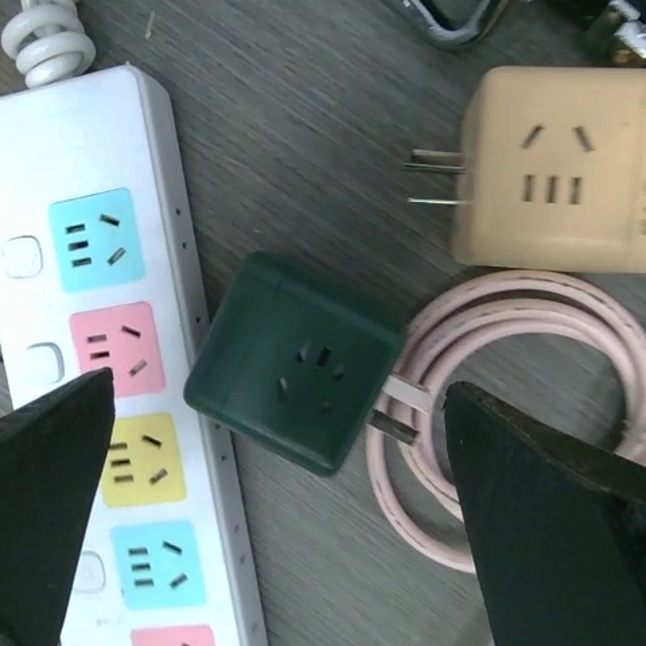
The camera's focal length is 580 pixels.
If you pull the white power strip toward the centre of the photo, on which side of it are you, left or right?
Right
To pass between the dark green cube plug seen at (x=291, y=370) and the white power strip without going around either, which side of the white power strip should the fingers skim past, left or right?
Right
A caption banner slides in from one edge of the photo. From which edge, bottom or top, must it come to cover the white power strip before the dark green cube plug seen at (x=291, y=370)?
Top
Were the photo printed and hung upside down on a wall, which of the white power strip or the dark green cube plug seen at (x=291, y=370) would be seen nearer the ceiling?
The dark green cube plug
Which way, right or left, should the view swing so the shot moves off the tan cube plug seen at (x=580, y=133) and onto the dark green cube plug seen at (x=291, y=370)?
Left
